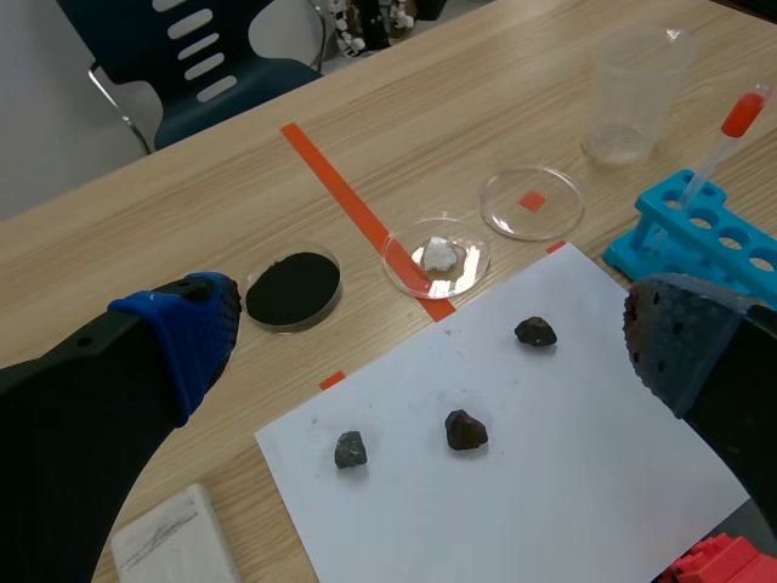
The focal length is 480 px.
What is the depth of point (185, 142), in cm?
55.9
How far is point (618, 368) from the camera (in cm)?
33.6
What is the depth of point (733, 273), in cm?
29.1
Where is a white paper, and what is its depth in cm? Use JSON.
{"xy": [591, 486], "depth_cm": 29.5}
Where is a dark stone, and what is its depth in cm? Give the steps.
Pixel: (468, 434)
Edges: (464, 411), (468, 449)
Apparent size = sqrt((468 - 464)^2 + (449 - 411)^2) = 38 px
Real size: about 2.4 cm
Depth = focal length * real size / apparent size = 480 * 2.4 / 38 = 30.3 cm
